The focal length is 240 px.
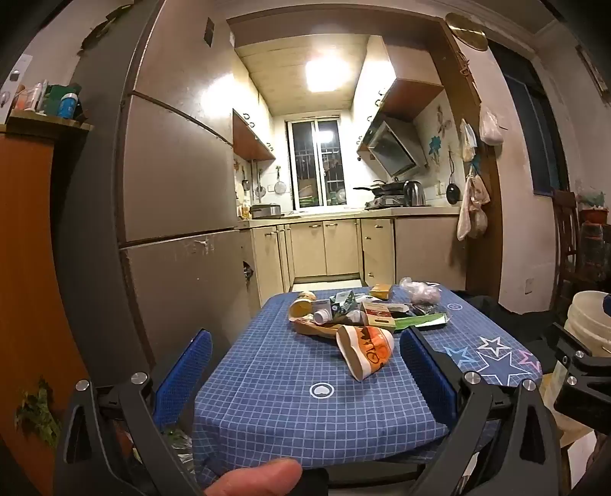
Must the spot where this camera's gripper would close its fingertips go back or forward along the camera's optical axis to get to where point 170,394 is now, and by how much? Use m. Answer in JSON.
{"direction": "back", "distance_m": 0.065}

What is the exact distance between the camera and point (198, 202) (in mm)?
608

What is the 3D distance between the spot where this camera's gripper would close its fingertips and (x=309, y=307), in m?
0.429

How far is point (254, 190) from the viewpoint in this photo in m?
3.061

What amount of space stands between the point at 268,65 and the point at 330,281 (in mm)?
2497

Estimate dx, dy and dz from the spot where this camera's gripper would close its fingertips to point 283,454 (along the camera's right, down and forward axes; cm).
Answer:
(-2.4, 19.3, 6.9)

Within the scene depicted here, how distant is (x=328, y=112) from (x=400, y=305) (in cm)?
326.5

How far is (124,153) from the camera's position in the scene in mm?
318

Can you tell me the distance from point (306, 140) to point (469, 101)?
8.385 ft

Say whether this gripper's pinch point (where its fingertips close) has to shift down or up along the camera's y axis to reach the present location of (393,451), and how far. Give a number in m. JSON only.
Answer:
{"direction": "down", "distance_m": 0.186}

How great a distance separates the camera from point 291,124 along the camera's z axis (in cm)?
302.7

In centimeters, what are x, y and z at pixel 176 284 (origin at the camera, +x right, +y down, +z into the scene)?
(-30.5, 6.1, 49.6)

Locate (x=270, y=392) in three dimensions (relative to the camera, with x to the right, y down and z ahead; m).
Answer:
(-0.051, 0.199, 0.307)

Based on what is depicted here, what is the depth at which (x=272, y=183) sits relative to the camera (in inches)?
121.39

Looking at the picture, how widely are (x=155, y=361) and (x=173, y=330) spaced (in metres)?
0.092

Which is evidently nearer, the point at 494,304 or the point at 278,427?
the point at 278,427

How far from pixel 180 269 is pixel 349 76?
254.0 cm

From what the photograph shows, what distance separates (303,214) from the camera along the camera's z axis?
311.5cm

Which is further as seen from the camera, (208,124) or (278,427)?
(208,124)

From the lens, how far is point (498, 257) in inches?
36.40

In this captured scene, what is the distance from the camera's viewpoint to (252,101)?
1.934 m

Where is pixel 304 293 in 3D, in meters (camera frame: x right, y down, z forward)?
(-0.003, 0.090, 0.609)

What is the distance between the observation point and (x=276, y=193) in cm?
311.1

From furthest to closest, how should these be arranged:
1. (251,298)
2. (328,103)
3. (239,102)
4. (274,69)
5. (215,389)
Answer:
(328,103) → (274,69) → (239,102) → (251,298) → (215,389)

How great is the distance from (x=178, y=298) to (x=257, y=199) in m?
2.769

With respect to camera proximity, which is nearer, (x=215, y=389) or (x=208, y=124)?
(x=215, y=389)

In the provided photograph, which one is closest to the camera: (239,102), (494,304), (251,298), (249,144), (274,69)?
(494,304)
